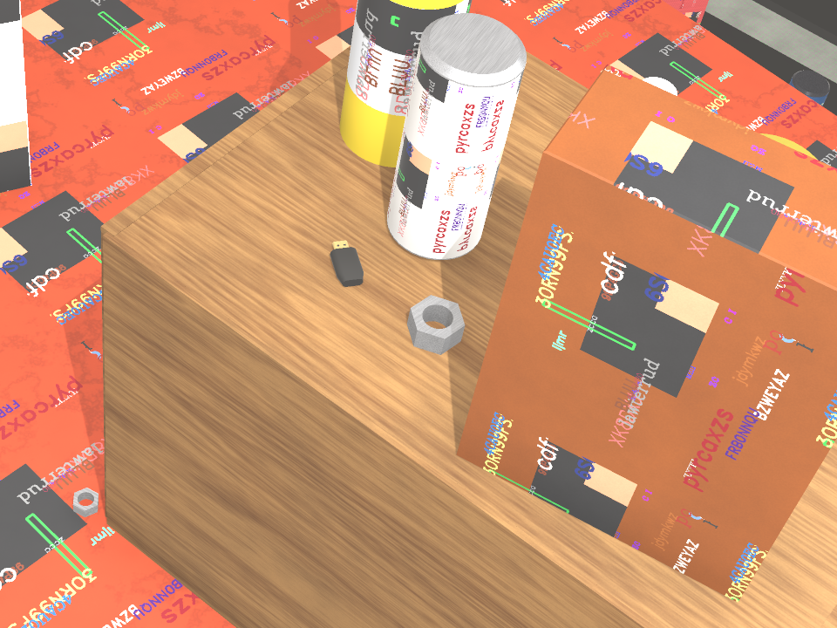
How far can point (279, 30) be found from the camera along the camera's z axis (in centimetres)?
138.9

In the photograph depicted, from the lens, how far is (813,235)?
23.74 inches

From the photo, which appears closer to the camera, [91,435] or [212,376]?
[212,376]

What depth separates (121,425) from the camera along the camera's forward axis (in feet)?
3.10

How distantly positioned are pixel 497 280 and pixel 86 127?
0.55 m

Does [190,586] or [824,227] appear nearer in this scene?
[824,227]

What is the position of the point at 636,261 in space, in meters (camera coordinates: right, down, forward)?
(0.087, -0.021, 0.626)

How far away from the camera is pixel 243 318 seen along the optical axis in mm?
807

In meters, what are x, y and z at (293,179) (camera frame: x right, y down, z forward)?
(-0.070, -0.075, 0.875)

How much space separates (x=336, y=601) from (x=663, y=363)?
0.32 metres

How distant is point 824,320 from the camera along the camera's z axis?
59.9 cm

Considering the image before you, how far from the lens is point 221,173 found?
2.855 feet

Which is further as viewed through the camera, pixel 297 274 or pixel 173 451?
pixel 173 451

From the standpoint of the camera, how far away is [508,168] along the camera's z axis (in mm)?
906

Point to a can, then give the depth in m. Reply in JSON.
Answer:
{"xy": [454, 133], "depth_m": 0.775}

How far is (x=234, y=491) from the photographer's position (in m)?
0.90

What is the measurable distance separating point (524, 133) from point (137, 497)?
0.33m

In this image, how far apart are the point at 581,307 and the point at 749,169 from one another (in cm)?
9.1
